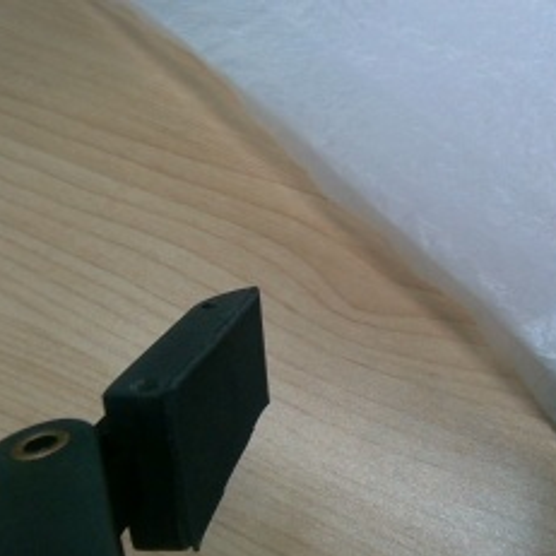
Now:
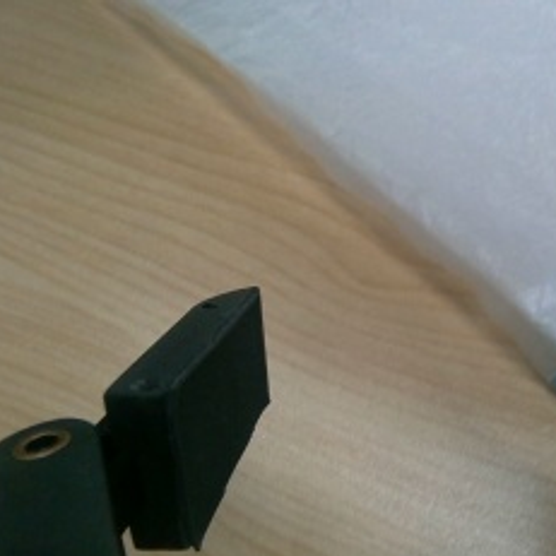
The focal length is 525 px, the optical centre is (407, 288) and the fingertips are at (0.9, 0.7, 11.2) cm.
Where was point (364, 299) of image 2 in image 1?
[356, 326]
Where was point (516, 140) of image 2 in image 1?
[518, 152]
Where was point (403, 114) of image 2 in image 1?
[398, 123]
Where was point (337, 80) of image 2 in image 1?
[330, 85]
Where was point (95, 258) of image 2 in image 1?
[67, 277]
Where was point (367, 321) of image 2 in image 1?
[359, 350]
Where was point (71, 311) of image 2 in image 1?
[39, 337]
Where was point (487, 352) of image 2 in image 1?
[488, 386]
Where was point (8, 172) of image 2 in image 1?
out of view
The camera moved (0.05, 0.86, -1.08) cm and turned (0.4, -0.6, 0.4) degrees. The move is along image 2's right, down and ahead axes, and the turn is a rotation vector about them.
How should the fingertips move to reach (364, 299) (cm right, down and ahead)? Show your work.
In image 1: (356, 326)
Lens distortion: small
Without the rotation = (356, 326) rotated by (-0.4, 0.6, -0.4) degrees = (362, 330)
Parallax in y = 330 - 299 = 31 px
Pixels from centre = 330 - 288 = 42 px
Depth = (focal length · move down - pixels from centre · move ahead) / parallax = (525 · 0.86 - 42 · (-1.08)) / 31 = (451.5 - (-45.36)) / 31 = 496.86 / 31 = 16.0 cm
Right of the camera = (x - centre x) · depth / focal length = (364 - 407) · 16.0 / 525 = -1.3 cm
Down from the camera = (y - centre y) · depth / focal length = (299 - 288) · 16.0 / 525 = 0.3 cm
Offset = (right, down, depth) - fingertips = (-1.3, 0.3, 16.0) - (0.9, 0.7, 11.2) = (-2.2, -0.4, 4.8) cm
Is that point where the fingertips would close? no
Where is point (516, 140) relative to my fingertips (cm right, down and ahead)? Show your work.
In image 1: (518, 152)
Lens distortion: small
Without the rotation = (518, 152) rotated by (-0.4, 0.6, -0.4) degrees = (523, 155)
Parallax in y = 155 - 140 = 15 px
Pixels from centre = 155 - 288 = -133 px
Depth = (focal length · move down - pixels from centre · move ahead) / parallax = (525 · 0.86 - (-133) · (-1.08)) / 15 = (451.5 - 143.64) / 15 = 307.86 / 15 = 20.5 cm
Right of the camera = (x - centre x) · depth / focal length = (516 - 407) · 20.5 / 525 = 4.3 cm
Down from the camera = (y - centre y) · depth / focal length = (140 - 288) · 20.5 / 525 = -5.8 cm
Offset = (right, down, depth) - fingertips = (4.3, -5.8, 20.5) - (0.9, 0.7, 11.2) = (3.4, -6.5, 9.3) cm
Is that point where the fingertips would close? no
